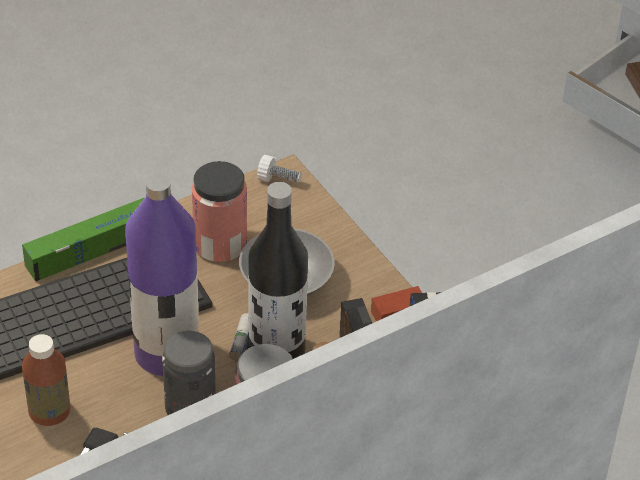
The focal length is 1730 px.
(1) I'd like the distance from the camera to pixel [199, 386].
A: 0.93 m B: 1.43 m C: 2.19 m D: 3.35 m
Solution: C
(2) Give the depth of the bottle at [278, 278] relative to the camera.
A: 4.56 m B: 2.18 m C: 1.04 m D: 0.50 m
Solution: B
(3) Work out whether the battery at [240, 338] or pixel [419, 439] is the more distant one.
A: the battery at [240, 338] B: pixel [419, 439]
Solution: A
(4) How far away from the viewer does the box at [78, 242] sit?
A: 4.07 m B: 2.41 m
Solution: B
(5) What's the depth to pixel [38, 307]?
A: 4.81 m B: 2.36 m C: 1.16 m
Solution: B
(6) distance camera pixel [356, 313]
A: 7.55 m B: 2.28 m C: 4.15 m
Solution: B
